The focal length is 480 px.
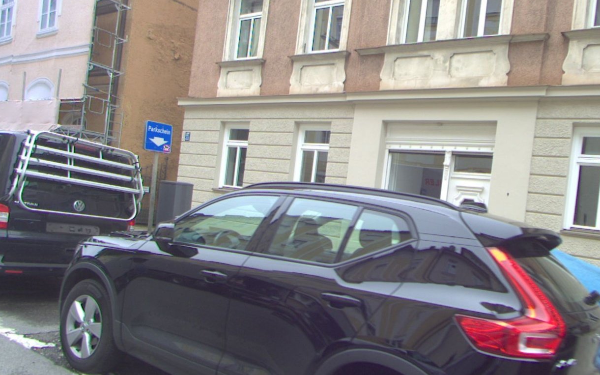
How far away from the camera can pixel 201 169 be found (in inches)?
549

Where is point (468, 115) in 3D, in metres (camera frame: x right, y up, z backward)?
(3.23, 1.33, -9.06)

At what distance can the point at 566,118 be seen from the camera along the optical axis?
313 inches

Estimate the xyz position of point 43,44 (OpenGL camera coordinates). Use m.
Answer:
(-8.43, 4.55, -17.50)

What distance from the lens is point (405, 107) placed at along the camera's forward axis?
9.95m

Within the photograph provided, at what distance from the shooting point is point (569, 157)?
25.8ft

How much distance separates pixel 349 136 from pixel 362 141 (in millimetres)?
414

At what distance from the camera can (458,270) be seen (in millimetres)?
2277

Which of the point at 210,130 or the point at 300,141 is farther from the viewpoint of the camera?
the point at 210,130

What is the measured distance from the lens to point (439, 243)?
2364mm

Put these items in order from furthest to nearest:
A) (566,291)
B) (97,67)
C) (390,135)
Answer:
1. (97,67)
2. (390,135)
3. (566,291)

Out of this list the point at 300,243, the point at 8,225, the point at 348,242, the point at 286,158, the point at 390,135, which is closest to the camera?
the point at 348,242

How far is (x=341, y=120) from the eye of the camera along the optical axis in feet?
36.1

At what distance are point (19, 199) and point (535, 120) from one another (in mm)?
7754

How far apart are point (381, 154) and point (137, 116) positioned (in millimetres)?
9966

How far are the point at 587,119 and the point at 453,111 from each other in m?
2.42

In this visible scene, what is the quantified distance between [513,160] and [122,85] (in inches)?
511

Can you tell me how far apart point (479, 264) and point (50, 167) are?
5.43 meters

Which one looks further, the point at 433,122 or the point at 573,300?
the point at 433,122

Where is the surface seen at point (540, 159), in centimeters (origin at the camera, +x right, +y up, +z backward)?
(424, 47, -815)

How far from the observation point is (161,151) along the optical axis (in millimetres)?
7692

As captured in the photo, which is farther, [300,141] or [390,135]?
[300,141]

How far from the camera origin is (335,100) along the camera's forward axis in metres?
11.0
